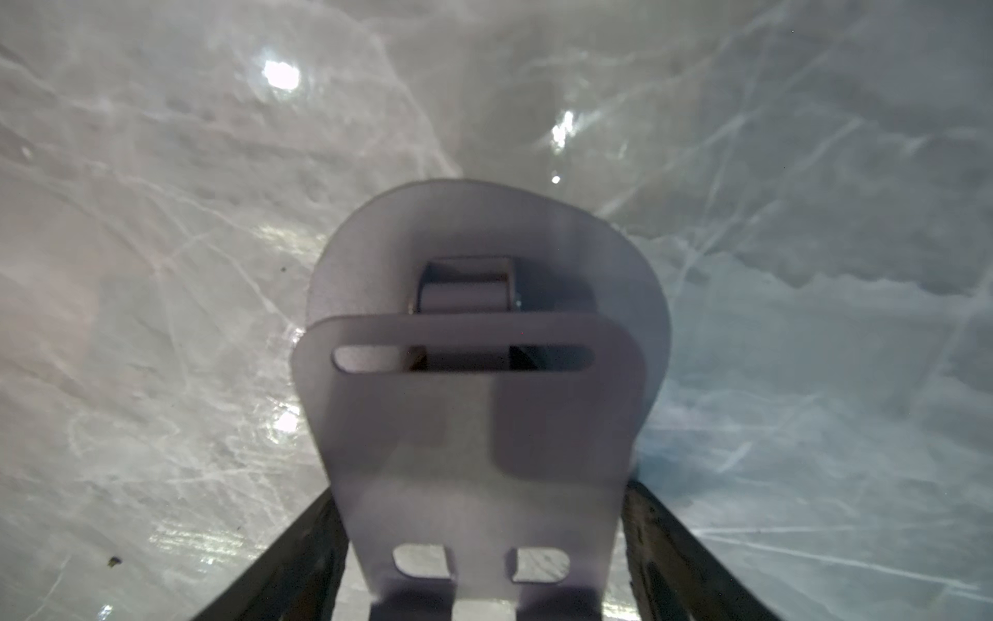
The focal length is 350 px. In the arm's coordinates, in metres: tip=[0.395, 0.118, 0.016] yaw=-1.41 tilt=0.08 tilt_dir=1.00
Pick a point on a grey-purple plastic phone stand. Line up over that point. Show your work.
Grey-purple plastic phone stand: pixel (474, 430)
Going straight down, the gripper lands at: (487, 501)
Offset right in the picture ≈ -0.002 m
Offset up in the picture ≈ 0.039 m
Picture right, in the arm's axes = (cos(yaw), sin(yaw)) = (cos(-1.41), sin(-1.41)) = (0.160, -0.987)
Picture up, in the arm's axes = (-sin(yaw), cos(yaw)) = (0.987, 0.160)
Move = offset right · picture right + offset up · picture up = -0.002 · (0.160, -0.987) + 0.039 · (0.987, 0.160) = (0.038, 0.008) m
Goal = tip + move = (0.395, 0.118) + (0.038, 0.008) = (0.433, 0.126) m
Length of the move = √(0.038² + 0.008²) = 0.039 m
Lined up before the move (within 0.02 m)? 0.039 ≥ 0.02, so no
